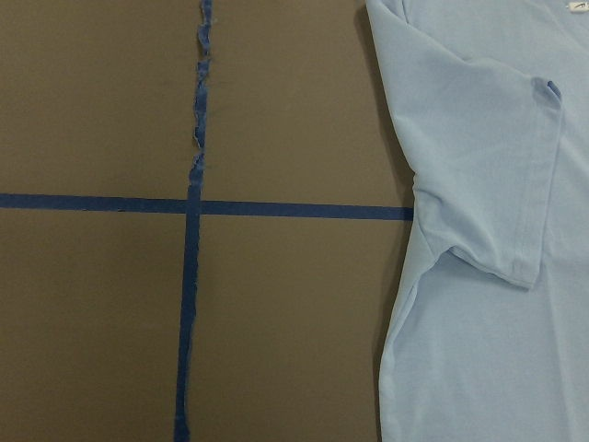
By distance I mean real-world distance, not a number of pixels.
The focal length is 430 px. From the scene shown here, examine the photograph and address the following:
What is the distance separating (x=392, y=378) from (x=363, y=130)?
0.184m

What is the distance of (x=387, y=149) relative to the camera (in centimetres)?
33.3

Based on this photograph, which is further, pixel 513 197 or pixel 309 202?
pixel 513 197

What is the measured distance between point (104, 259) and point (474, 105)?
30.7cm

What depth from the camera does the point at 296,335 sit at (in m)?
0.291

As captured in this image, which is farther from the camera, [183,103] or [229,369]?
[183,103]

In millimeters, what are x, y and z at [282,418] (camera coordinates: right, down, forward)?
(-8, 127, 278)

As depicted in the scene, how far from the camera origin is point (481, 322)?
311mm

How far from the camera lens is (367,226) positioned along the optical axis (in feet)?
1.037

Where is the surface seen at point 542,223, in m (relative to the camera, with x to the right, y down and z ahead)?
(0.193, 0.000, 0.333)

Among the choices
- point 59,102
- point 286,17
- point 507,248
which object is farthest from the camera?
point 286,17

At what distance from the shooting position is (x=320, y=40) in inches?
13.60

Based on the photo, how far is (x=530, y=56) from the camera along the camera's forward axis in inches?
14.64

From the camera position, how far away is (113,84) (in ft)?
1.024

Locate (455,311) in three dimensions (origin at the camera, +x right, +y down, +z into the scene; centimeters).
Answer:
(11.6, 6.4, 31.0)

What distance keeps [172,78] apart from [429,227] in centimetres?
21.9

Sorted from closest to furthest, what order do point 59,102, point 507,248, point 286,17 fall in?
1. point 59,102
2. point 507,248
3. point 286,17

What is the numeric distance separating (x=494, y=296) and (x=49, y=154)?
33.4 cm

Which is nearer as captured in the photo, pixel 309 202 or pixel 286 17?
pixel 309 202

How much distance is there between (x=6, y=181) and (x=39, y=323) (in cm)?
9.8

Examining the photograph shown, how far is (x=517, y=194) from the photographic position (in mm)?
336

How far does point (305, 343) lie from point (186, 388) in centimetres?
8.2

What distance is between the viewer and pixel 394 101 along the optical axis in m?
0.339
